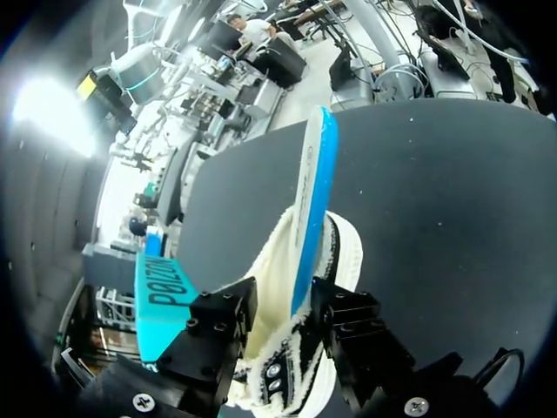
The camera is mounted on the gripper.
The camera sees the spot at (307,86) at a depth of 157 centimetres.
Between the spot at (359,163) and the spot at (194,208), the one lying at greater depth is the spot at (194,208).
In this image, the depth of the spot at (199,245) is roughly 43 centimetres.
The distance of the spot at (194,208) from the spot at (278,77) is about 195 centimetres.
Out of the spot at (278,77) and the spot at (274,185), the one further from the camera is the spot at (278,77).
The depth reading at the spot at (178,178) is 107 centimetres.
